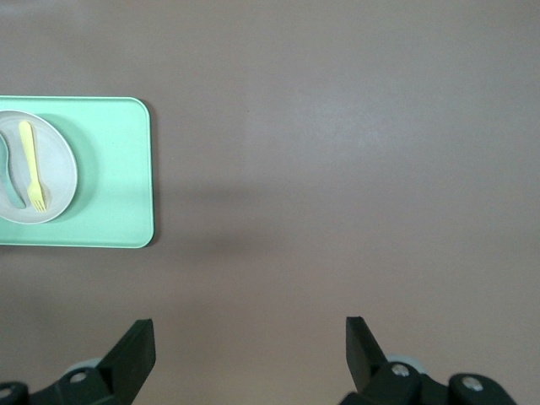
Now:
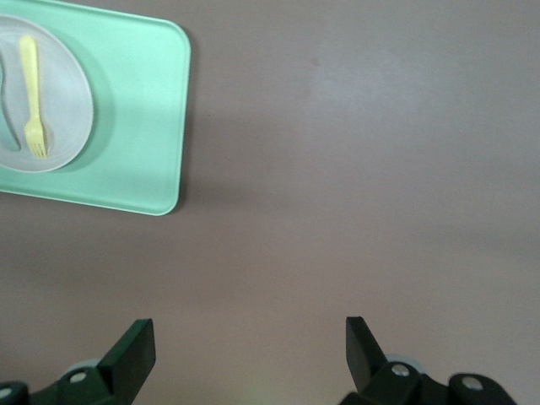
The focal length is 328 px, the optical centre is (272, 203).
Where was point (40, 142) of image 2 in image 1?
[39, 199]
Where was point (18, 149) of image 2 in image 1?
[24, 207]
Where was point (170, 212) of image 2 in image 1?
[147, 244]
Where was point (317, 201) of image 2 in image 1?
[266, 220]
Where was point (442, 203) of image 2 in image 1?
[370, 209]
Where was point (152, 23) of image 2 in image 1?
[119, 100]
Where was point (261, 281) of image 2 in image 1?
[230, 297]
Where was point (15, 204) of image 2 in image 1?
[21, 254]
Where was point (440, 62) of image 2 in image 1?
[342, 98]
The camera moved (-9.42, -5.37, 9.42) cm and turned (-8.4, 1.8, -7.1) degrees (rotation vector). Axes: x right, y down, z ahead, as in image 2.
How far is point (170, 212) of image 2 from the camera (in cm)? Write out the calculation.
Match in image 1: (147, 244)
Lens distortion: small
Corrected for the turn = (147, 244) rotated by (8.4, -1.8, 7.1) degrees = (134, 180)
Shift in x = 134 − 170 = -36 px
Pixels from centre = 134 − 272 = -138 px
Depth = (focal length × move right − pixels from centre × move ahead) ÷ shift = (328 × (-9.42) − (-138) × 9.42) ÷ (-36) = (-3089.76 − (-1299.96)) ÷ (-36) = -1789.8 ÷ (-36) = 49.7 cm
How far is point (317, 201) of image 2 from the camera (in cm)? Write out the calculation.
Match in image 1: (266, 220)
Lens distortion: small
Corrected for the turn = (266, 220) rotated by (8.4, -1.8, 7.1) degrees = (257, 170)
Shift in x = 257 − 317 = -60 px
Pixels from centre = 257 − 272 = -15 px
Depth = (focal length × move right − pixels from centre × move ahead) ÷ shift = (328 × (-9.42) − (-15) × 9.42) ÷ (-60) = (-3089.76 − (-141.3)) ÷ (-60) = -2948.46 ÷ (-60) = 49.1 cm
